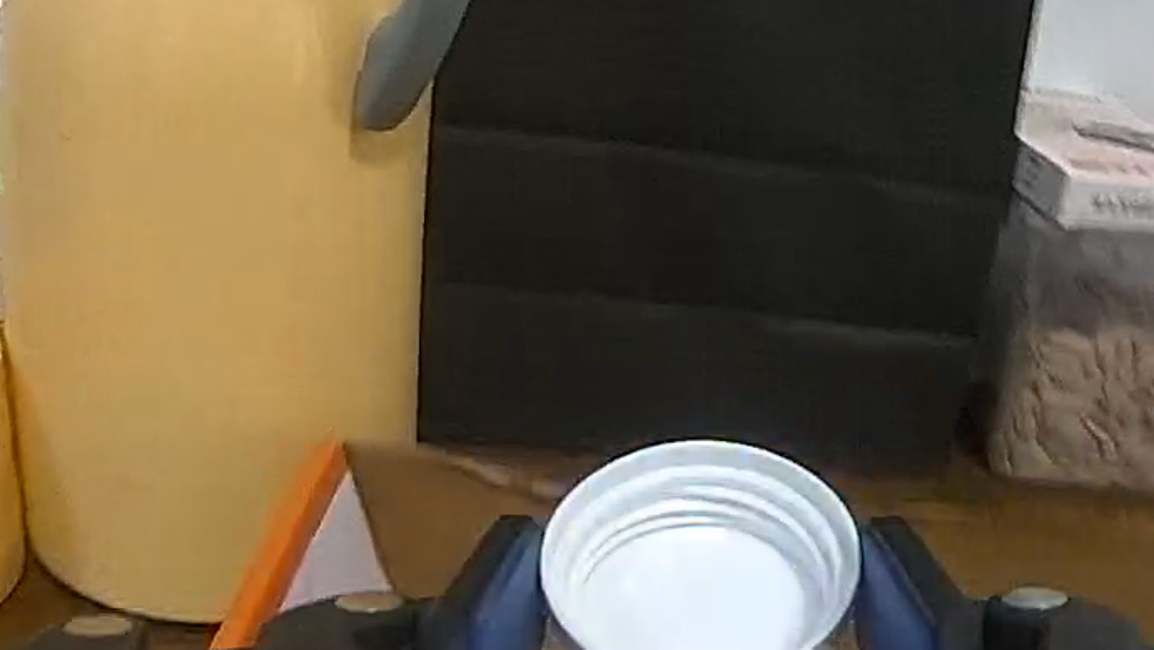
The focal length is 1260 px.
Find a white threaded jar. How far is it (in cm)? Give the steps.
Pixel: (698, 580)
Endpoints: (540, 561), (851, 609)
Apparent span = √((851 − 540)² + (609 − 561)²) = 315 px
True span ≈ 3.4 cm
Distance from the camera = focal length × true span ÷ apparent span = 1260 × 3.4 ÷ 315 = 13.6 cm
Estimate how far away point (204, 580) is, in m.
0.35
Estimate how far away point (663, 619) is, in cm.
13.2
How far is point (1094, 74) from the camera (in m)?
0.61
